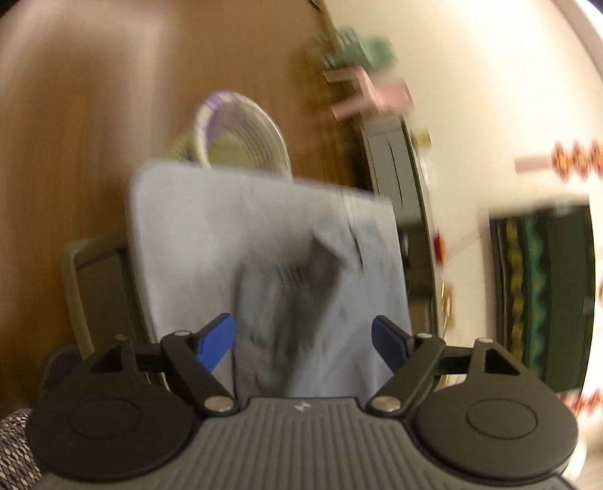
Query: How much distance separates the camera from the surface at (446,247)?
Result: Its depth is about 1.80 m.
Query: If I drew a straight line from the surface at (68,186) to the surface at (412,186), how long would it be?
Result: My estimate is 1.65 m.
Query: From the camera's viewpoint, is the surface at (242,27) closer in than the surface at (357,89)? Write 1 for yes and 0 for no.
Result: 1
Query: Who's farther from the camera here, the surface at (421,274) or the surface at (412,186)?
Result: The surface at (421,274) is the more distant one.
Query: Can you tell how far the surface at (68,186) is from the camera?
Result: Roughly 0.44 m from the viewpoint.
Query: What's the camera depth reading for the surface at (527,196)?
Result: The camera is 1.44 m from the surface at (527,196).
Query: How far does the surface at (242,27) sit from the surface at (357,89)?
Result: Best guess: 1.11 m.
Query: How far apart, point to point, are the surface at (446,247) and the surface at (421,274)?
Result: The distance is about 0.27 m.
